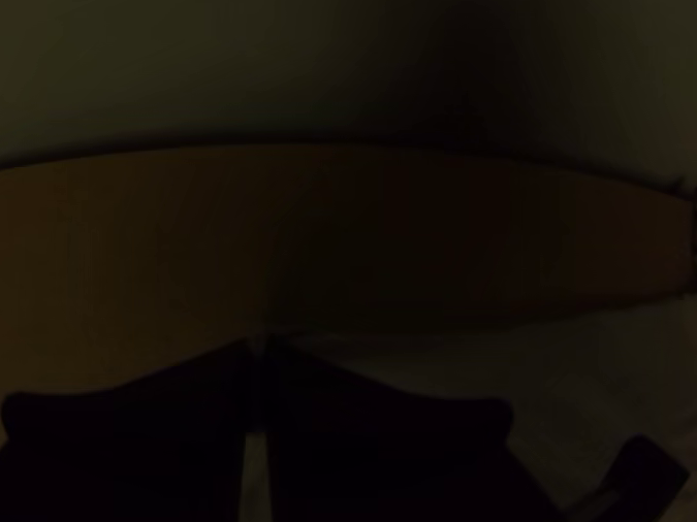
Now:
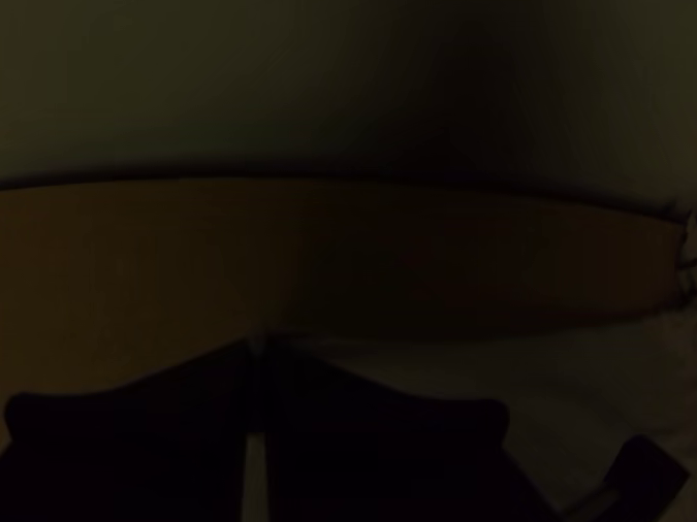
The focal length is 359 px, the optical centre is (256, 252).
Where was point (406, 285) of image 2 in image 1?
[417, 261]
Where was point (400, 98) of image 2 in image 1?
[400, 50]
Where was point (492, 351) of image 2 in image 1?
[516, 337]
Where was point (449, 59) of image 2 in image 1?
[453, 5]
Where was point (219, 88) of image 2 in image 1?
[193, 44]
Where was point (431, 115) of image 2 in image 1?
[435, 70]
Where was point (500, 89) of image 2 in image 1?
[510, 42]
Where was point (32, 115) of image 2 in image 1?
out of view
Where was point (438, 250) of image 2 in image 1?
[451, 220]
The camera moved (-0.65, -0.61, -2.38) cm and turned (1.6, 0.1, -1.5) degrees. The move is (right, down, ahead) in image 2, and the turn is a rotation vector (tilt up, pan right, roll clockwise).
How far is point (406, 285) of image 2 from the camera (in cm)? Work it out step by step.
In image 1: (417, 261)
Lens distortion: too large to triangulate
Depth: about 14.9 cm
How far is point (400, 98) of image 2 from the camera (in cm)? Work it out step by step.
In image 1: (400, 50)
Lens distortion: too large to triangulate
Depth: about 15.2 cm
